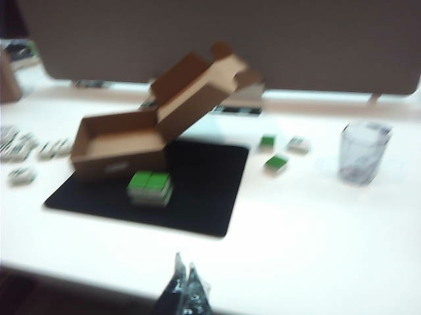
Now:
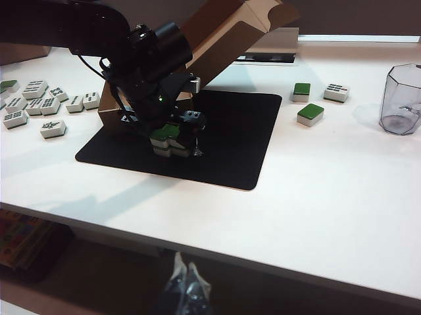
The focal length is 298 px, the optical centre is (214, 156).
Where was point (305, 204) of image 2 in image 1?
[274, 251]
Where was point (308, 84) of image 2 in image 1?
[274, 137]
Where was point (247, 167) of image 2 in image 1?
[219, 214]
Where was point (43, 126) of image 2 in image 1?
[10, 173]
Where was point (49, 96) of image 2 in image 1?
[18, 142]
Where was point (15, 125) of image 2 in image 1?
out of view
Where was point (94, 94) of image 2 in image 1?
[65, 141]
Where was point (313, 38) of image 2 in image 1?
[277, 93]
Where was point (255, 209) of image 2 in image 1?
[227, 257]
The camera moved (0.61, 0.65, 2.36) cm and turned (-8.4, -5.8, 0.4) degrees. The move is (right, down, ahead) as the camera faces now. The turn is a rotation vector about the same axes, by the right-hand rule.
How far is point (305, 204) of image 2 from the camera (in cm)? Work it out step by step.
Same point in image 1: (274, 251)
Lens distortion: small
Corrected for the turn = (274, 251) rotated by (8.4, 5.8, -0.4) degrees = (304, 206)
Disparity in y = 206 − 204 = 2 px, too small to triangulate
Estimated depth ≈ 45.3 cm
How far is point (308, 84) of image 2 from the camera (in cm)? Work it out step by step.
Same point in image 1: (274, 137)
Lens distortion: small
Corrected for the turn = (274, 137) rotated by (8.4, 5.8, -0.4) degrees = (308, 91)
Disparity in y = 91 − 84 = 7 px, too small to triangulate
Estimated depth ≈ 65.6 cm
